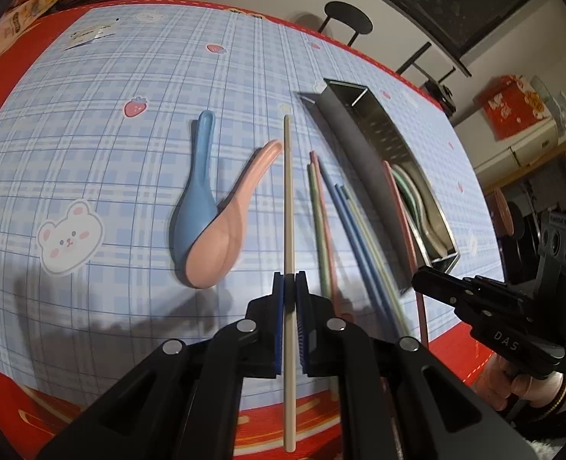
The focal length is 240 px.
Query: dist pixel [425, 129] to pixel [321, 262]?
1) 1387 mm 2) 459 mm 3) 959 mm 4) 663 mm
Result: 2) 459 mm
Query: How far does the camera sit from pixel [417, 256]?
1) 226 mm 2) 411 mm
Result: 1) 226 mm
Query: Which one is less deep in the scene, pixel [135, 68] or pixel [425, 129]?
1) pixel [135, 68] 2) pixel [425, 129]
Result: 1) pixel [135, 68]
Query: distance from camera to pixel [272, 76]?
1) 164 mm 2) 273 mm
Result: 2) 273 mm
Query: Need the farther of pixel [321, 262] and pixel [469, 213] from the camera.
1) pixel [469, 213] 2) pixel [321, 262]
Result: 1) pixel [469, 213]
